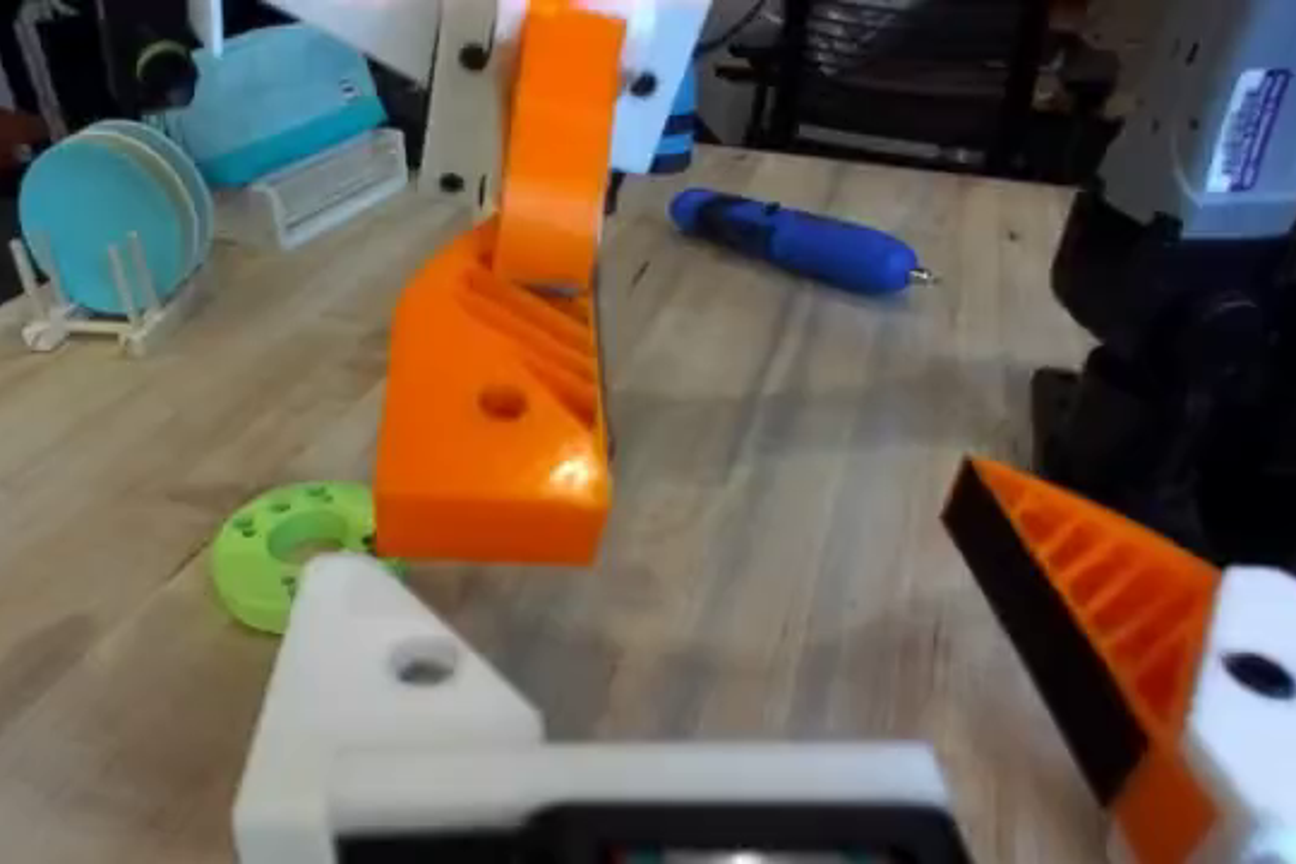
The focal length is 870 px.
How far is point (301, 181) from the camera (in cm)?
73.1
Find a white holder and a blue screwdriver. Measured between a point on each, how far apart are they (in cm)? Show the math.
White holder: pixel (152, 315), depth ≈ 59.7 cm
Blue screwdriver: pixel (850, 255), depth ≈ 63.8 cm
Offset across the image ≈ 49.4 cm
Depth offset = 63.8 - 59.7 = 4.1 cm
Straight-line distance = √(offset across the image² + depth offset²) = √(49.4² + 4.1²) = 49.6 cm
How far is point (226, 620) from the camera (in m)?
0.392
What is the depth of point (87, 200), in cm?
58.1
